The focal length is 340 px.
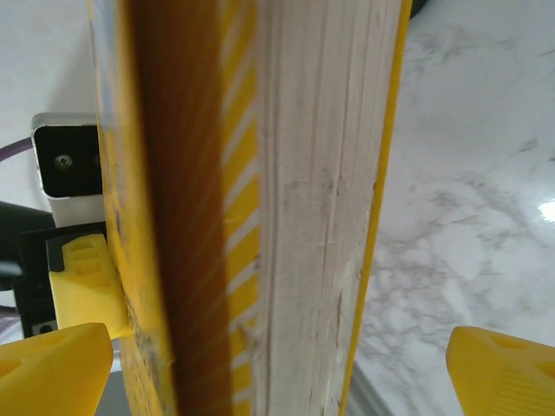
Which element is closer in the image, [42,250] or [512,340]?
[512,340]

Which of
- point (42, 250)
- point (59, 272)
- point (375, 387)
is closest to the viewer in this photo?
point (59, 272)

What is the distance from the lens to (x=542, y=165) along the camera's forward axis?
247mm

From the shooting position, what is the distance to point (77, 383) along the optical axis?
81mm

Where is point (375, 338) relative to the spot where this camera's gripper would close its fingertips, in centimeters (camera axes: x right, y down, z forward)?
(10.8, 10.5, 28.3)

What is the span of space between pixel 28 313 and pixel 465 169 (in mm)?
340

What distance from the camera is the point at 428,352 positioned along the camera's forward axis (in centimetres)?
31.0

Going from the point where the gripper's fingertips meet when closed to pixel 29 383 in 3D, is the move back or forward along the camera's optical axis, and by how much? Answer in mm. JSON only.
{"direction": "back", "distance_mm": 27}

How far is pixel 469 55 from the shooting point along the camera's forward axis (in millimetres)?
319

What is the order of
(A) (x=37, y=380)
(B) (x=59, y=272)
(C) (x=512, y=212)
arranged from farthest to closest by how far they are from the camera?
(C) (x=512, y=212)
(B) (x=59, y=272)
(A) (x=37, y=380)

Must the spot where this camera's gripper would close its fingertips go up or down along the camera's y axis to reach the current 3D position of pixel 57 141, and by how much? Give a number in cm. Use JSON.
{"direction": "up", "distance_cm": 7.2}

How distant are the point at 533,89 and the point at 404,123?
0.138 meters

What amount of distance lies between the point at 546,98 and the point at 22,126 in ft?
2.344

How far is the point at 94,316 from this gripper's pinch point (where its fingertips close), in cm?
8.1

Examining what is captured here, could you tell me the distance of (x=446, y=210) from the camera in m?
0.318

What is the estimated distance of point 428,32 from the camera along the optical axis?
0.374 m

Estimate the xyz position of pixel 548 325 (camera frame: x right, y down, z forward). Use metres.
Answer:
(0.183, 0.077, 0.228)

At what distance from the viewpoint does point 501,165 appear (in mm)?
275

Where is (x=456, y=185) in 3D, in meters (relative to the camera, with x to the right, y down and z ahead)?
(0.164, -0.023, 0.311)

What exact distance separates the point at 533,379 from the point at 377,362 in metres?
0.337

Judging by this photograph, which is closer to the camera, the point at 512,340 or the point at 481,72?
the point at 512,340

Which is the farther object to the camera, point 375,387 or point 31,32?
point 31,32

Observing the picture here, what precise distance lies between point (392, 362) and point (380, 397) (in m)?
0.042

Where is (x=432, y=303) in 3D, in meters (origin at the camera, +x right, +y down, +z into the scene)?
(0.144, 0.087, 0.316)

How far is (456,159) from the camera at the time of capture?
31.6 centimetres

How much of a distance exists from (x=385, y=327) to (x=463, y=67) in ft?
0.898

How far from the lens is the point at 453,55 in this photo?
337mm
